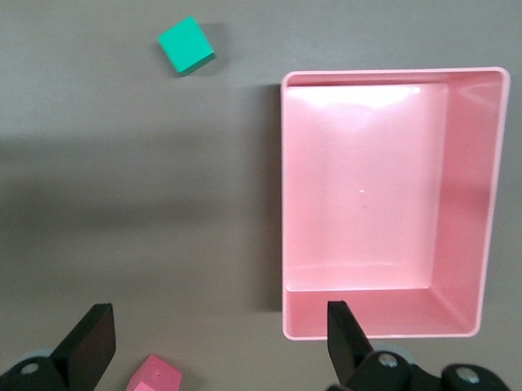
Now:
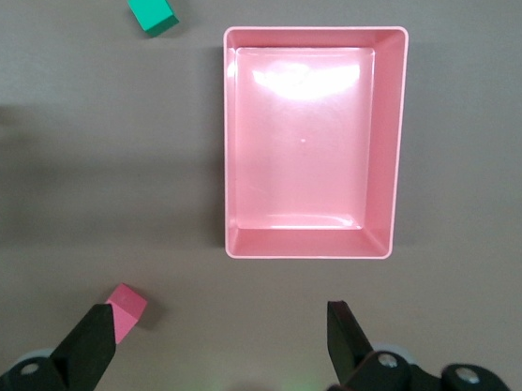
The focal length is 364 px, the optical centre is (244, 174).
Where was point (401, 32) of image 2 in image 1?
[499, 73]
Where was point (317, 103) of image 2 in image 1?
[379, 148]
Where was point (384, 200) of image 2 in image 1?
[467, 265]
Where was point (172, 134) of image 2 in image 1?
[209, 188]
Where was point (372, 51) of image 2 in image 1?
[445, 87]
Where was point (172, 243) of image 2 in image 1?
[210, 309]
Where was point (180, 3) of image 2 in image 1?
[217, 35]
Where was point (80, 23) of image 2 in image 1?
[97, 62]
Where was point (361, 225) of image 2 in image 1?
[428, 283]
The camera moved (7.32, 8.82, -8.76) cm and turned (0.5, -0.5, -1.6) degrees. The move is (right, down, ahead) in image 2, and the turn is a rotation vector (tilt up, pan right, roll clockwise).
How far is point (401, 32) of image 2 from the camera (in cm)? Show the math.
Same point in image 1: (499, 73)
Lens distortion: small
With the camera's turn undone = (499, 73) rotated by (-0.5, 0.5, 1.6) degrees = (506, 83)
Parallax in x = 506 - 401 = 105 px
Pixels from centre = 506 - 244 = 262 px
Depth = (focal length * move right - pixels from centre * move ahead) / parallax = (364 * 7.32 - 262 * (-8.76)) / 105 = (2664.48 - (-2295.12)) / 105 = 4959.6 / 105 = 47.2 cm
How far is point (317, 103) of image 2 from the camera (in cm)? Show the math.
Same point in image 1: (379, 148)
Lens distortion: small
With the camera's turn undone = (379, 148) rotated by (-0.5, 0.5, 1.6) degrees = (383, 155)
Parallax in x = 383 - 317 = 66 px
Pixels from centre = 383 - 244 = 139 px
Depth = (focal length * move right - pixels from centre * move ahead) / parallax = (364 * 7.32 - 139 * (-8.76)) / 66 = (2664.48 - (-1217.64)) / 66 = 3882.12 / 66 = 58.8 cm
